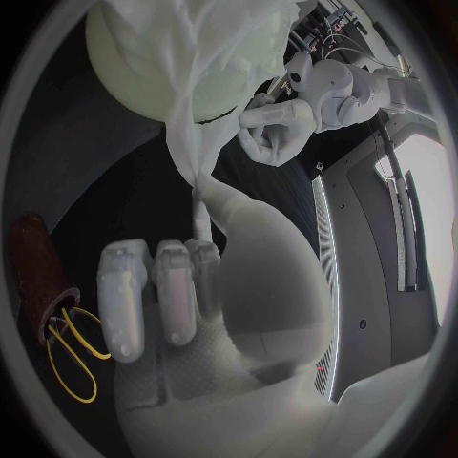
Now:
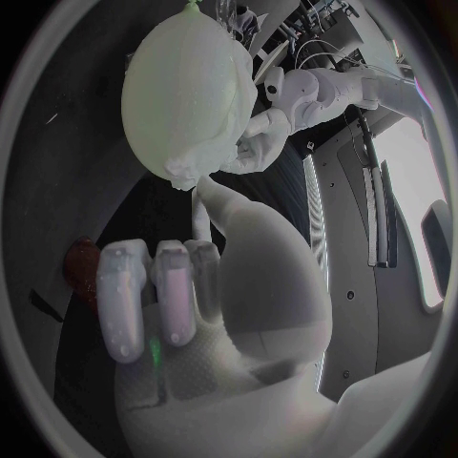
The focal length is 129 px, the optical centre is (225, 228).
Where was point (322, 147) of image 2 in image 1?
[332, 168]
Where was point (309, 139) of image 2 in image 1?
[318, 160]
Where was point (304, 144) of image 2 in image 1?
[314, 165]
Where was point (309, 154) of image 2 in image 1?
[318, 175]
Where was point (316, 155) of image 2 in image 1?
[325, 176]
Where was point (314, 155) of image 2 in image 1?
[323, 176]
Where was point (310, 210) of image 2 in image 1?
[319, 233]
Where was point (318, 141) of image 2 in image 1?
[328, 162]
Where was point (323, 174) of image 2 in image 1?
[333, 195]
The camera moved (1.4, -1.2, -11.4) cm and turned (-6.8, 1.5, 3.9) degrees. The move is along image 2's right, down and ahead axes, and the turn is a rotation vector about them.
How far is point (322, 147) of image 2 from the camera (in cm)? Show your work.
Match in image 1: (332, 168)
Lens distortion: too large to triangulate
Estimated depth ≈ 194.5 cm
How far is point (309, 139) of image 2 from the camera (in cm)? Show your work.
Match in image 1: (318, 160)
Lens distortion: too large to triangulate
Estimated depth ≈ 204.9 cm
